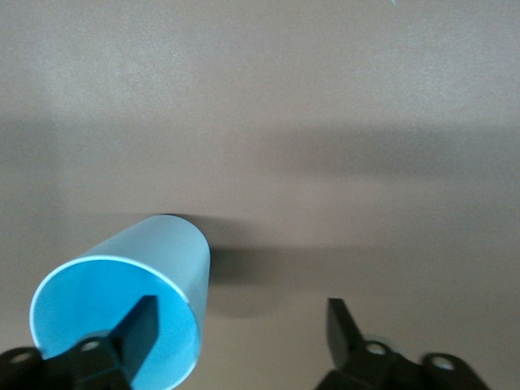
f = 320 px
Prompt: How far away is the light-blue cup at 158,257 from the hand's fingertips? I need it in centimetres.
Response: It's 6 centimetres.

